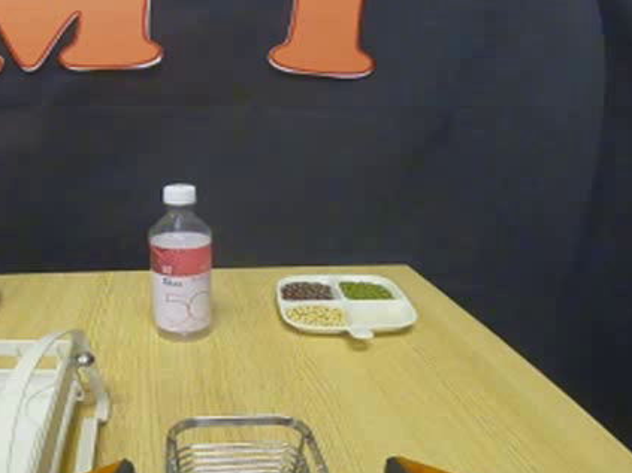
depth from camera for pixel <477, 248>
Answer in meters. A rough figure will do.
0.86 m.

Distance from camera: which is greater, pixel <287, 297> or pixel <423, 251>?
Pixel <423, 251>.

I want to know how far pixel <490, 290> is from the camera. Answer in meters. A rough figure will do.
0.90 m.

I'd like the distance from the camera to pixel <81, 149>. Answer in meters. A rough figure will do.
0.64 m.

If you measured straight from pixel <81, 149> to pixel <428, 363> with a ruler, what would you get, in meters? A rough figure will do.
0.56 m.

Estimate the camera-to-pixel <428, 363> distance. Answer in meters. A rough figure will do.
0.50 m.

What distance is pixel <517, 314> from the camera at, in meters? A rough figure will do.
0.94 m.

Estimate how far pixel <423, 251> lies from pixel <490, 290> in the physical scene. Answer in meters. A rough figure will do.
0.19 m.

